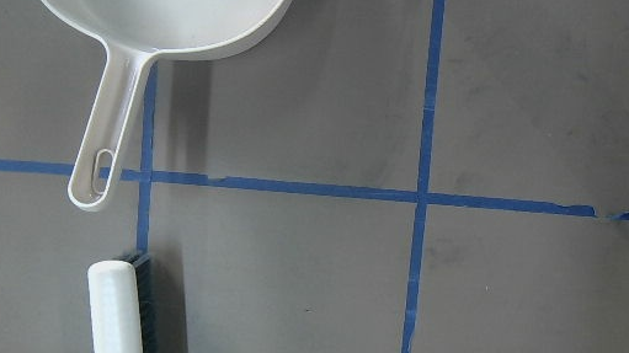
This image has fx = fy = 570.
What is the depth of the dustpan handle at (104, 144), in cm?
43.4
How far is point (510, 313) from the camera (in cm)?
51.0
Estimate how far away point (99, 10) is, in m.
0.49
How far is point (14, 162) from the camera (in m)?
0.50
